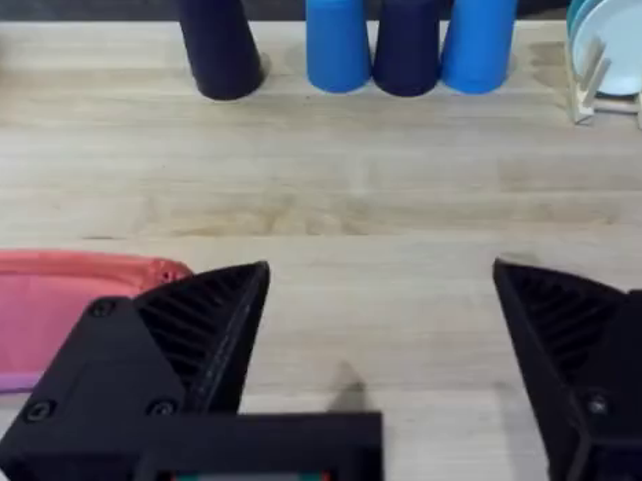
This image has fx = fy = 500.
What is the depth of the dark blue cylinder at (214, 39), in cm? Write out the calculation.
Real span ≈ 6.6 cm
Edges: (185, 47), (251, 31)
Span in pixels = sqrt((251 - 185)^2 + (47 - 31)^2) = 68 px
Depth = focal length * real span / span in pixels = 500 * 6.6 / 68 = 48.5 cm
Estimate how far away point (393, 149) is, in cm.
50.5
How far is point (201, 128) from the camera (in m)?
0.519
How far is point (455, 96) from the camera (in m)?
0.548
